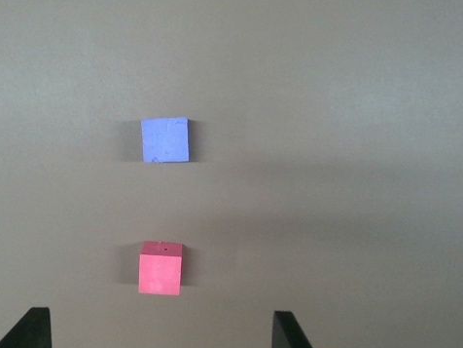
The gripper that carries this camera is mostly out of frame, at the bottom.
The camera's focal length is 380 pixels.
* **fingertip plane to the pinkish-red cube seen at 160,257:** 36.9 centimeters
* **the pinkish-red cube seen at 160,257 lateral displacement from the fingertips:** left 2.7 centimeters
* **gripper approach distance the blue-purple cube seen at 164,135:** 35.2 centimeters
* **the blue-purple cube seen at 164,135 vert. offset from the tool axis, wrist cam:** up 10.3 centimeters
